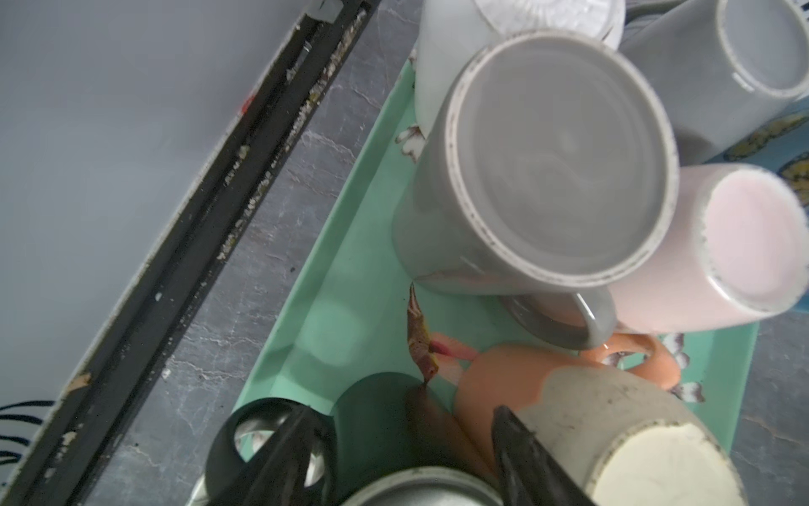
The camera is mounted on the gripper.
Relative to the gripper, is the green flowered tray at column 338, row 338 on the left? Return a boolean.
True
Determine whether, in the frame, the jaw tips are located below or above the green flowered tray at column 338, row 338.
The jaw tips appear below the green flowered tray at column 338, row 338 in the frame.
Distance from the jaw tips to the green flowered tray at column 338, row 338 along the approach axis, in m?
Something like 0.076 metres.
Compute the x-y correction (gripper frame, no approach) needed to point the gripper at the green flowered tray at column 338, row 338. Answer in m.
Move the gripper 0.038 metres to the left and 0.034 metres down.
